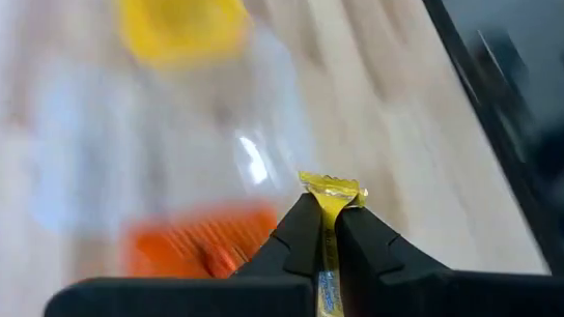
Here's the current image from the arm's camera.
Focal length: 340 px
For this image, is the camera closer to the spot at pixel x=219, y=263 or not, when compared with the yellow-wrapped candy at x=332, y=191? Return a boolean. false
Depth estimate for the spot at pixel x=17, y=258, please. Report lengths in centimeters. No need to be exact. Maybe 30 cm.
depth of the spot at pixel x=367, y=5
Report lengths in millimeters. Around 390 mm.
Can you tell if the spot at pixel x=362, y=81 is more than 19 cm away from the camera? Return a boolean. true
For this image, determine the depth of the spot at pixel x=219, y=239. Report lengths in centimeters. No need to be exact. Roughly 27 cm from the viewpoint.
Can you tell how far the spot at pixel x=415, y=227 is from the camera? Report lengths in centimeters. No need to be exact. Around 30 cm.
